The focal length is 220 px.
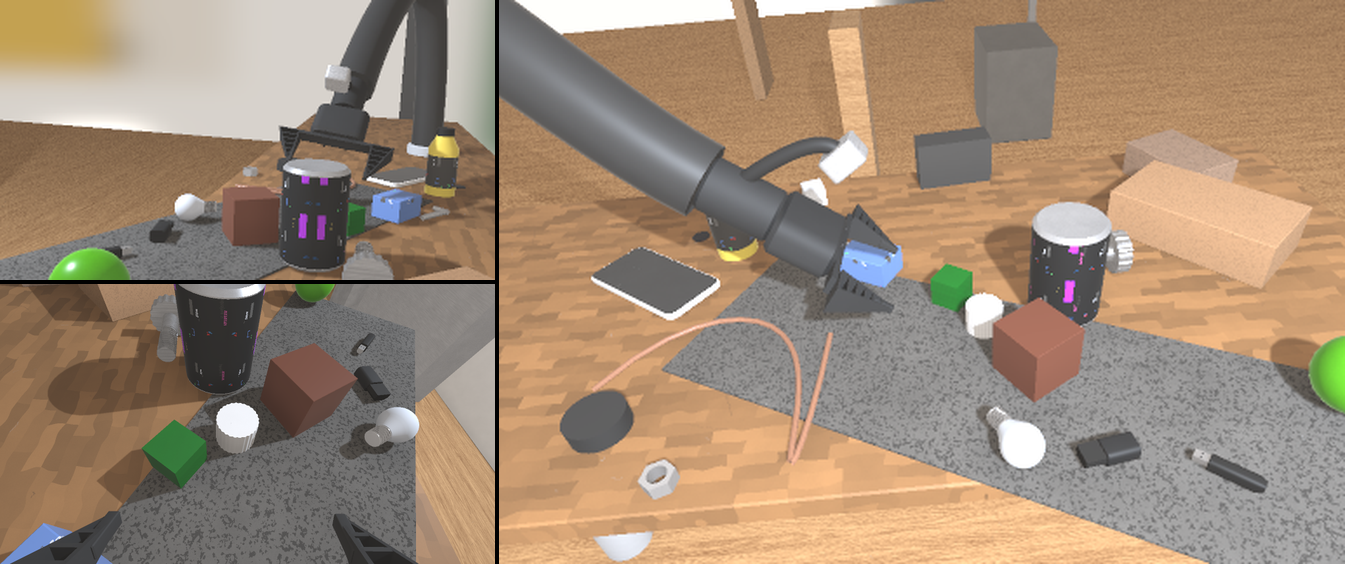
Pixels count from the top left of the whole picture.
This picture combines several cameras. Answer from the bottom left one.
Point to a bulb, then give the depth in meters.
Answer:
(393,427), 0.207 meters

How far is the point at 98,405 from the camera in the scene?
0.718 ft

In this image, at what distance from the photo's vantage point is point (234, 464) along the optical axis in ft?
0.648

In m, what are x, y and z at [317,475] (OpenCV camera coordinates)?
(0.064, 0.047, 0.201)

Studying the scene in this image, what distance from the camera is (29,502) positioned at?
0.164 metres

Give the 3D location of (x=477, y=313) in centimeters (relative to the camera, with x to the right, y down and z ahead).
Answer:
(88.8, -42.6, 84.1)

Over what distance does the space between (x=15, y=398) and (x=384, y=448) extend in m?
0.371

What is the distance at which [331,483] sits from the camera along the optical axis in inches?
7.80

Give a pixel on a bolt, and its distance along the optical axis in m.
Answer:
[169, 326], 0.251 m

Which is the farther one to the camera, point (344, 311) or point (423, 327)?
point (423, 327)

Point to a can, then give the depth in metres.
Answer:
(218, 322), 0.168 metres

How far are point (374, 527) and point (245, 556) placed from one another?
0.108 m

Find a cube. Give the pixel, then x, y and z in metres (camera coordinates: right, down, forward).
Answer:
[176,452], at (-0.052, 0.021, 0.162)

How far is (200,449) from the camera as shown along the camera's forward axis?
0.562ft

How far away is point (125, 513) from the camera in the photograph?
0.542 ft

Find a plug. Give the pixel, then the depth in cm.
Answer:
[371,383], 26.1 cm

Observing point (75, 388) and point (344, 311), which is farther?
point (344, 311)

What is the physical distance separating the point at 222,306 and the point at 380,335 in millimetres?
309

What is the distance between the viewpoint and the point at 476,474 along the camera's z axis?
1.030 metres

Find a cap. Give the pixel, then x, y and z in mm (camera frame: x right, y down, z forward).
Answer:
[236,427], at (-9, 3, 185)

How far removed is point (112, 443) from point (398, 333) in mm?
442

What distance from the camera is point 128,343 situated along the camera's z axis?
27.6cm

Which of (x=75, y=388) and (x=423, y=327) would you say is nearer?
(x=75, y=388)
